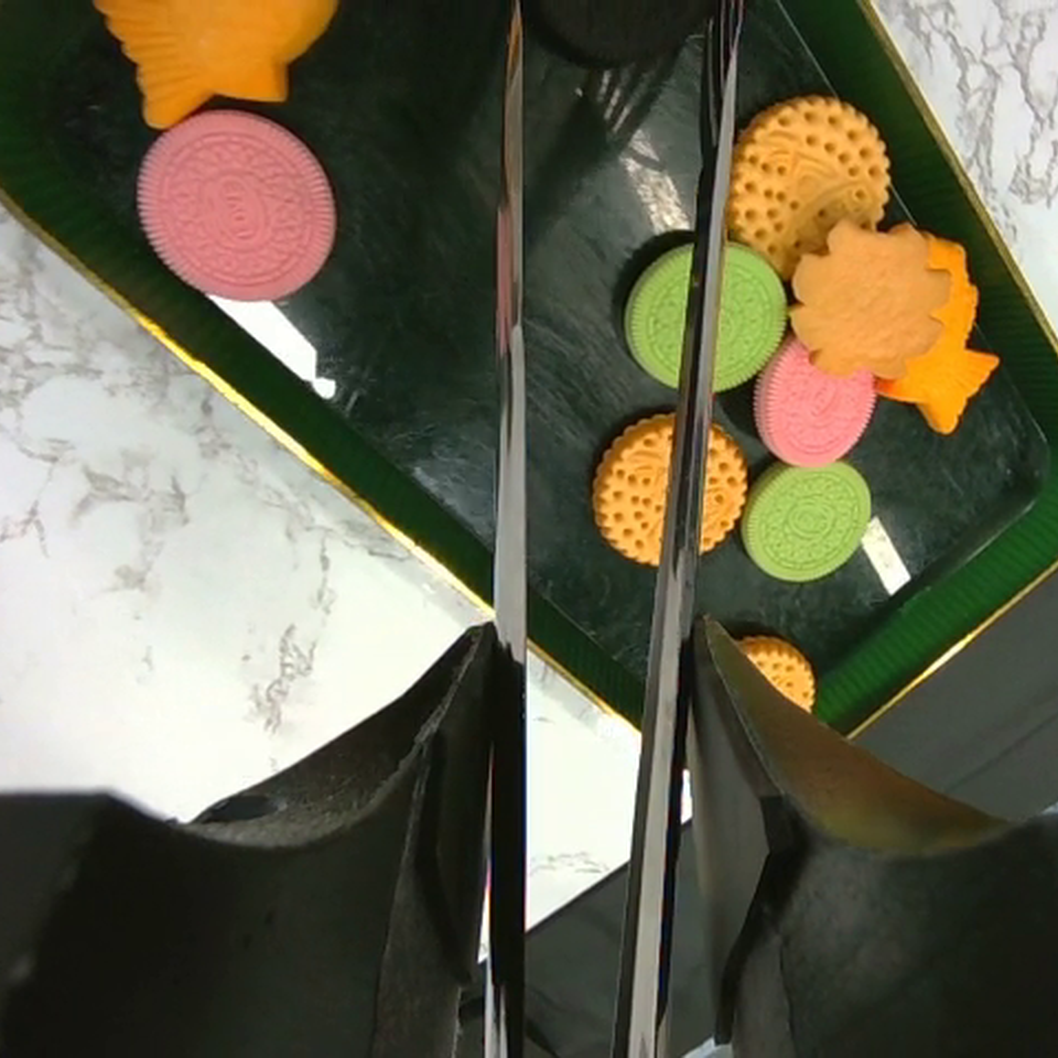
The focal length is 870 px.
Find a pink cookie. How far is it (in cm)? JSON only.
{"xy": [232, 192], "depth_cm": 20.7}
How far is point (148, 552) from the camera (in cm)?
25.0
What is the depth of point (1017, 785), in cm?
37.1
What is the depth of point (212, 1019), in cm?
4.6
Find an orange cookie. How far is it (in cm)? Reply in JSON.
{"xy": [812, 159], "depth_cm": 23.0}
